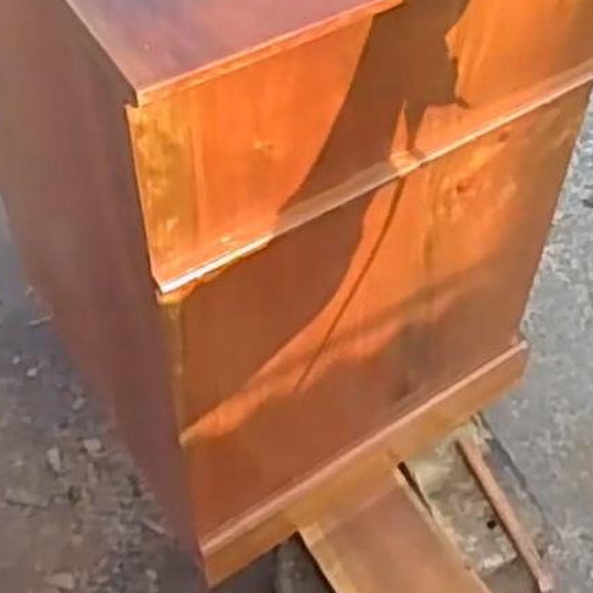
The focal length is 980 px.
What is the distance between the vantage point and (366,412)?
3.574 ft

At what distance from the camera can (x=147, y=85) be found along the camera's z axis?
0.486m

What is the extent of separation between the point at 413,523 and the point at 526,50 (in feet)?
1.937

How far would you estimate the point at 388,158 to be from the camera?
69.2 cm

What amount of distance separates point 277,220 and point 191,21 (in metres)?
0.187

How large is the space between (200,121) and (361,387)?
558 mm

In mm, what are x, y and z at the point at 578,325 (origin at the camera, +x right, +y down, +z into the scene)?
(515, 53, 1780)

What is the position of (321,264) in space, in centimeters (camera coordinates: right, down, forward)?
(2.0, -2.6, 78.4)

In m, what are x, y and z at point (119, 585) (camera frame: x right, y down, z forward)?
(-0.249, 0.406, 1.540)

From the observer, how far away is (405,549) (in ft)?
3.563

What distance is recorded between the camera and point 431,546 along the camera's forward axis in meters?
1.089

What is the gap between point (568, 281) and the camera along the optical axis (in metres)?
1.846

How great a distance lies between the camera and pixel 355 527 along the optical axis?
110.5cm

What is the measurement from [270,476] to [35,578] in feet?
1.952

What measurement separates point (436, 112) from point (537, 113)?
0.404ft

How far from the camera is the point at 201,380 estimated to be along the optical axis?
778 millimetres

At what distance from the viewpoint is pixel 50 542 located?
1568mm

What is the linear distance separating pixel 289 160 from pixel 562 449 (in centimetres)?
114.1
